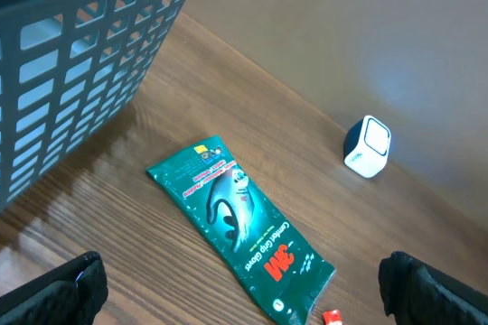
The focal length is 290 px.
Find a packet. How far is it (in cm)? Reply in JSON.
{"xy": [284, 273], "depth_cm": 41.2}
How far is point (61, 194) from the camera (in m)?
0.328
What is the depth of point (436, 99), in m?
0.697
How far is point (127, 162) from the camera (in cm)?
39.6
